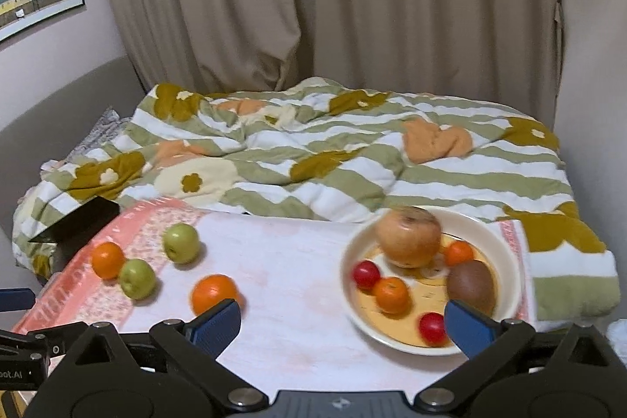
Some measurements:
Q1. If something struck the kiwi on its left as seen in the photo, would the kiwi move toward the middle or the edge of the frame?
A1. The edge

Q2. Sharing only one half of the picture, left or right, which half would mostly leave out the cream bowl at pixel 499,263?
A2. Left

